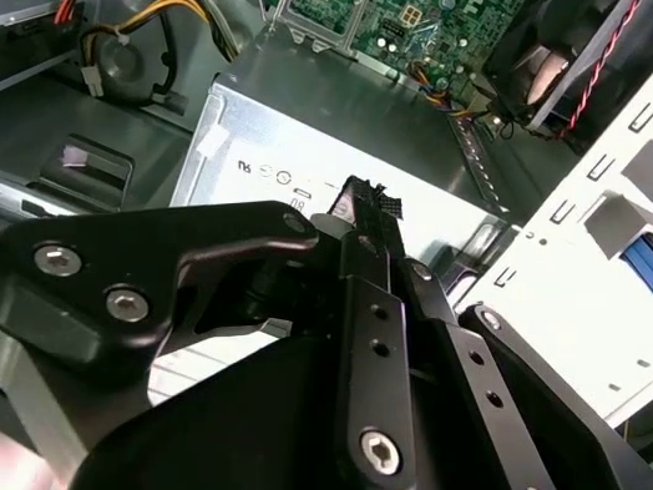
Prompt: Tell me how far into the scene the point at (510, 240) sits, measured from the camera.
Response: About 0.209 m

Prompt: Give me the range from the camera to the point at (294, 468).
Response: About 0.066 m

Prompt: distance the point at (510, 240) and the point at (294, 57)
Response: About 0.148 m

